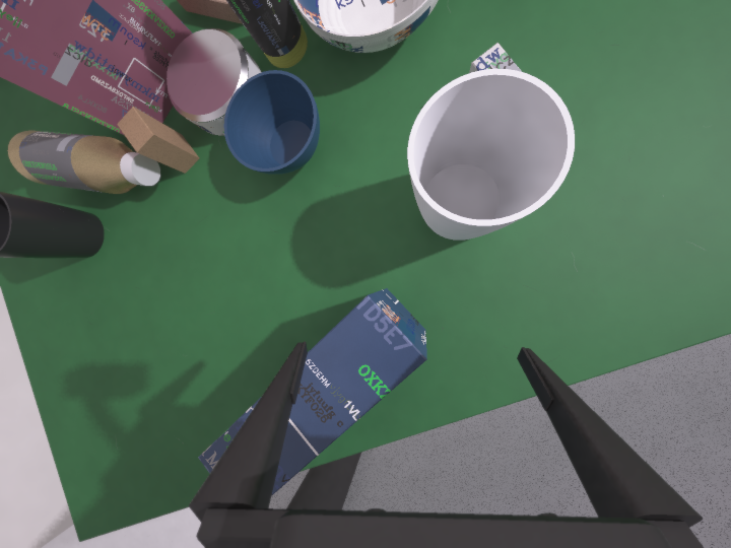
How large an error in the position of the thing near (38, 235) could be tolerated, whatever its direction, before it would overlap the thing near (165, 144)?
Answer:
Around 0.11 meters.
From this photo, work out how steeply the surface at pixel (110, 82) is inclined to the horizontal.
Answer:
Around 90 degrees.
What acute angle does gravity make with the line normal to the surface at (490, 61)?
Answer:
Around 0 degrees.
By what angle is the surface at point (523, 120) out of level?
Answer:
Around 89 degrees.
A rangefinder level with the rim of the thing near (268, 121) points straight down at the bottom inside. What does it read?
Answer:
Around 0.04 meters.
